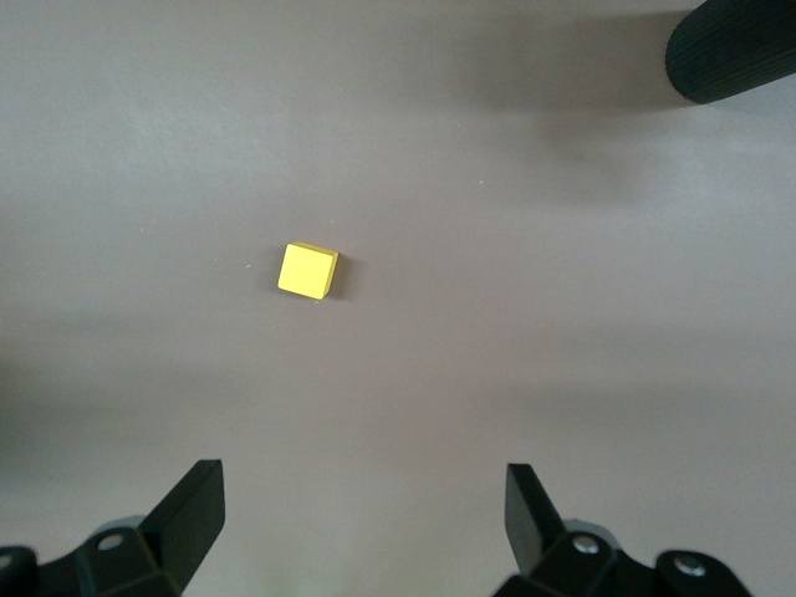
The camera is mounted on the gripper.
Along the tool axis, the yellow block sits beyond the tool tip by 35.7 cm.
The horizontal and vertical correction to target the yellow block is 8.5 cm to the left and 5.5 cm up.
